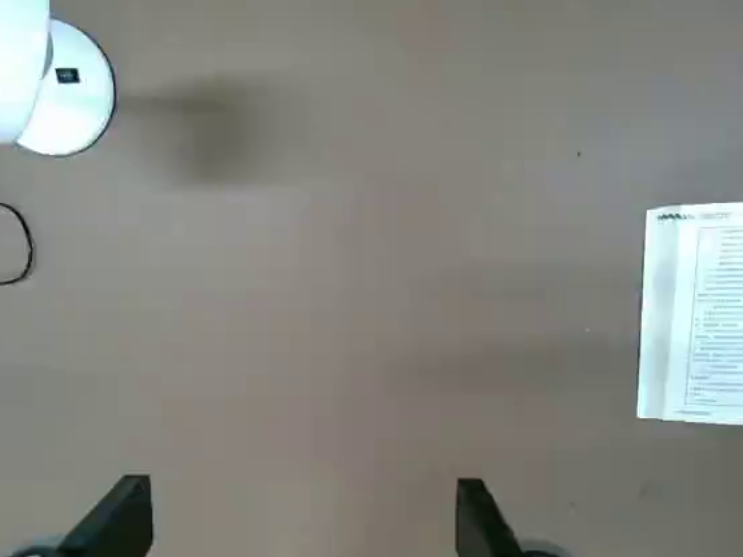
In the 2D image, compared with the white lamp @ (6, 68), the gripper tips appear lower.
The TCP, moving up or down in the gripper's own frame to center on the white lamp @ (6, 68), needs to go 175 millimetres up.
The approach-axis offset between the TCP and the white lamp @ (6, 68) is 161 millimetres.
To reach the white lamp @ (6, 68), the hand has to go left.
